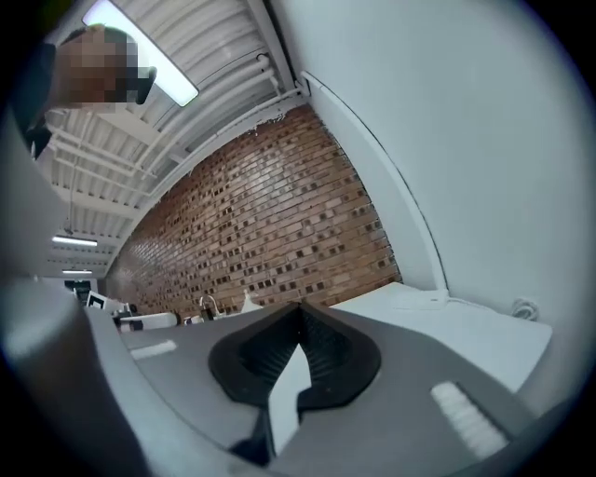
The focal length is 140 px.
- the point at (x=395, y=255) depth (from camera): 77 centimeters
- the point at (x=204, y=165) depth: 126 centimeters
- the point at (x=181, y=207) distance from viewpoint: 126 centimeters
- depth to the point at (x=411, y=155): 36 centimeters
- est. distance the point at (x=219, y=129) to the point at (x=411, y=155): 202 centimeters
- distance the point at (x=226, y=284) to the point at (x=175, y=224): 97 centimeters
- the point at (x=175, y=224) distance to camera: 124 centimeters
